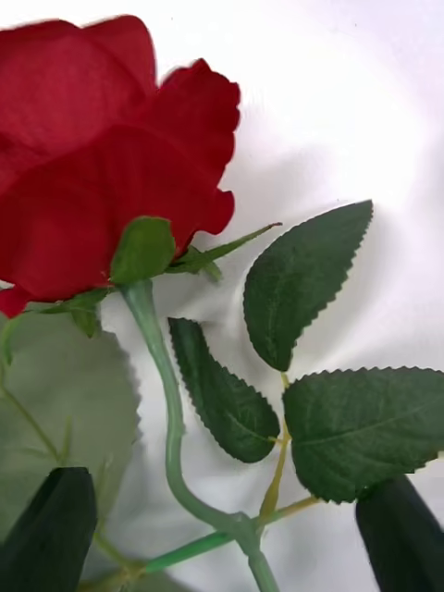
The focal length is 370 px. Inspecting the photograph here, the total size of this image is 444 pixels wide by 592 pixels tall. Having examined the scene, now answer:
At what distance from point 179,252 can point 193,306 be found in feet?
0.137

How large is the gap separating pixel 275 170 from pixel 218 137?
4.2 cm

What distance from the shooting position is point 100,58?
80 millimetres

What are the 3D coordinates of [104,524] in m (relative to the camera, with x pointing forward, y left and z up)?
(0.138, 0.043, -0.087)

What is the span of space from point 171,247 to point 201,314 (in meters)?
0.053

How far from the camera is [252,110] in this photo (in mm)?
143

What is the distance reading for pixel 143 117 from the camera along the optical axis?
0.078 meters

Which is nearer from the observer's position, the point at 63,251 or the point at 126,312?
the point at 63,251

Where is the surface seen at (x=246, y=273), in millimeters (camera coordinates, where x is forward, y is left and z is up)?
(141, -11, 9)

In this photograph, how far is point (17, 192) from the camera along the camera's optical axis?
7.4 cm

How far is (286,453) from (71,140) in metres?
0.124

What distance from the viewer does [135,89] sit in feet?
0.278

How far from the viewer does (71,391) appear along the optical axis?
13.8cm

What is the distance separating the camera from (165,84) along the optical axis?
82mm

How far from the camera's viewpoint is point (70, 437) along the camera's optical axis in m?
0.136

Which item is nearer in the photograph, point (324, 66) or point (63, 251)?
point (63, 251)

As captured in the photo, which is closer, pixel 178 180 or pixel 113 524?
pixel 178 180

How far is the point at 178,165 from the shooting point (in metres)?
0.079

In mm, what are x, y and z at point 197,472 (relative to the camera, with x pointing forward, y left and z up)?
(139, 8, -67)

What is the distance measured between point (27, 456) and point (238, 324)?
0.093 meters

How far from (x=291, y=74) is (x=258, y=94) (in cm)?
1.6
